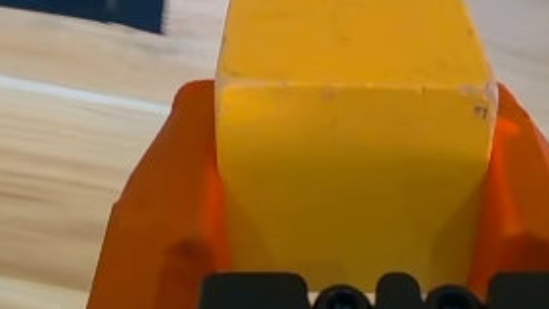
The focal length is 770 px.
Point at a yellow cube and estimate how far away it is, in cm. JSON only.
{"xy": [356, 90], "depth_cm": 10.8}
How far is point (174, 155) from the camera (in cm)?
11.8
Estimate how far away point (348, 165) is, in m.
0.11
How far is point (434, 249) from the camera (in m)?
0.12
